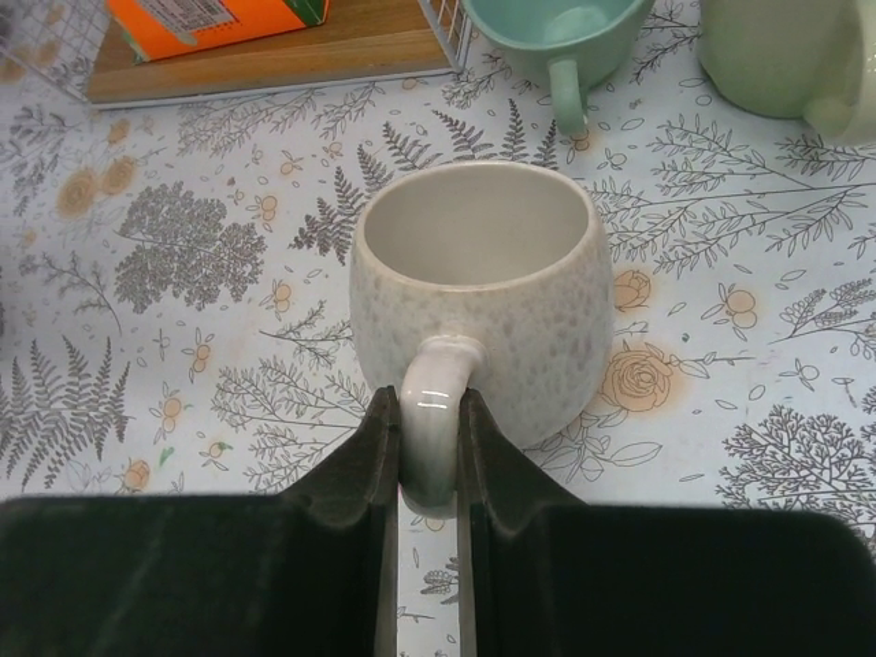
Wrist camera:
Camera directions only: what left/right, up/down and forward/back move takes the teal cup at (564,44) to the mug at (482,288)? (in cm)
Left: 3.7 cm / down: 9.9 cm / back: 5.8 cm

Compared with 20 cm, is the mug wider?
No

